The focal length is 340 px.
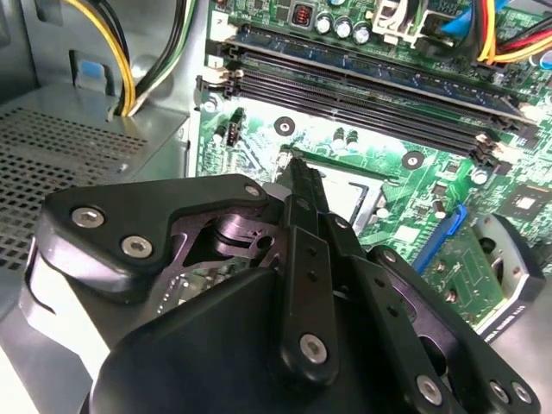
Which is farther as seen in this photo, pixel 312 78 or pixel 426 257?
pixel 426 257

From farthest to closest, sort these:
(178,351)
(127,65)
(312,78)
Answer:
(312,78) > (127,65) > (178,351)

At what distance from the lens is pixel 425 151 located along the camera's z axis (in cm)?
18.9

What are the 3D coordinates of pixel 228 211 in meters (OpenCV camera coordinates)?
(-0.015, 0.002, 0.106)

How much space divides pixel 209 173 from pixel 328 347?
0.171m

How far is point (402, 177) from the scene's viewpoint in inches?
7.92

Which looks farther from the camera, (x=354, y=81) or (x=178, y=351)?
(x=354, y=81)

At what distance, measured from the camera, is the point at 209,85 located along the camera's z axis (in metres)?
0.171

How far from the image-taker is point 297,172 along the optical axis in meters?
0.155

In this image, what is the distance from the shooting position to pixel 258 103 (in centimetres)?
18.9

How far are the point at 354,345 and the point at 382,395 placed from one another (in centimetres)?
1.3

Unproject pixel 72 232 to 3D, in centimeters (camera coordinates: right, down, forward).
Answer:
(-4.0, 0.5, 6.7)

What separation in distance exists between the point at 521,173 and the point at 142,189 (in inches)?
7.78

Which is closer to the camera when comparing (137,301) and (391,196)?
(137,301)

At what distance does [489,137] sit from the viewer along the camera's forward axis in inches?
6.73

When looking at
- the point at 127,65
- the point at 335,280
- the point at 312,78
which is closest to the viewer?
the point at 335,280

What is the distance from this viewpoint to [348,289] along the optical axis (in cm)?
9.8

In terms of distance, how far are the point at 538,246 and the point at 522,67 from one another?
115 millimetres

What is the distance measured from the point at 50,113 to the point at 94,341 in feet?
0.532

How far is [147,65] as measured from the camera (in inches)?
7.65

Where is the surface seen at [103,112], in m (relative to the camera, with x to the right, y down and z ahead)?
(-0.097, -0.052, 0.192)

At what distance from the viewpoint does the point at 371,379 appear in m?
0.072

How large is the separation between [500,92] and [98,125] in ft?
0.667
